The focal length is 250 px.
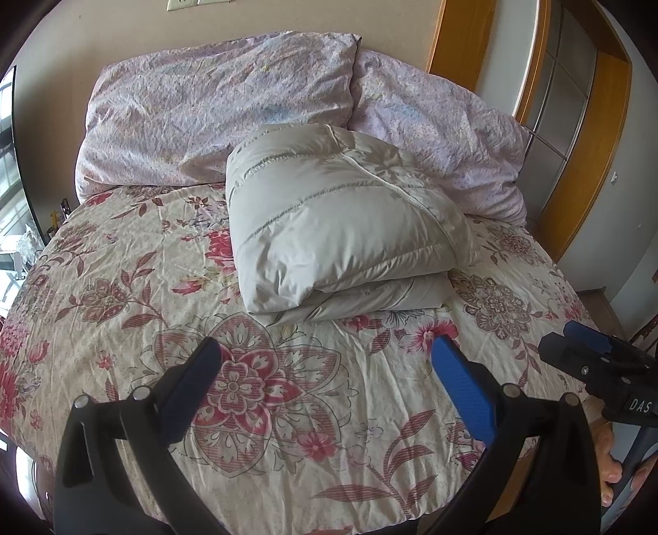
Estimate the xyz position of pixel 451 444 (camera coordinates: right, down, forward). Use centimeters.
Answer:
(11.7, 16.6, 17.4)

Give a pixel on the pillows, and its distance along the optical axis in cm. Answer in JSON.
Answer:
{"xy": [213, 110], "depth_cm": 37.3}

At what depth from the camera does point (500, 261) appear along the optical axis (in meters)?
0.421

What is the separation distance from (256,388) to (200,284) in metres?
0.139

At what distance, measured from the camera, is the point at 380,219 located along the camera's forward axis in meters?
0.226

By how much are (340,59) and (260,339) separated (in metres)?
0.517

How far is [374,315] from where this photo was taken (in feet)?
0.916

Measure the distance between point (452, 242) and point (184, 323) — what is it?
0.310 meters

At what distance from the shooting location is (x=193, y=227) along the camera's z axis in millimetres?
334

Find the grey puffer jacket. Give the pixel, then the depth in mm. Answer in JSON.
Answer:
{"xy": [337, 222], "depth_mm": 222}

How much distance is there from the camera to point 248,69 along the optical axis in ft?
1.140

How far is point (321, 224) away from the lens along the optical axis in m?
0.222

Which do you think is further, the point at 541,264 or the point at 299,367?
the point at 541,264

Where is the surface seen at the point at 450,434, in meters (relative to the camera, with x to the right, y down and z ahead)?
(0.118, 0.159, 0.182)

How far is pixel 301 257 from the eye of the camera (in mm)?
213

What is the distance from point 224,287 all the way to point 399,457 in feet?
0.818

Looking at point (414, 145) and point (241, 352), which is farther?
point (414, 145)

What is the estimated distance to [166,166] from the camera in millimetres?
367

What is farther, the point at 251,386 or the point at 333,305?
the point at 333,305

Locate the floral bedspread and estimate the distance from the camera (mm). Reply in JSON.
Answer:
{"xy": [123, 254], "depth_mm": 269}
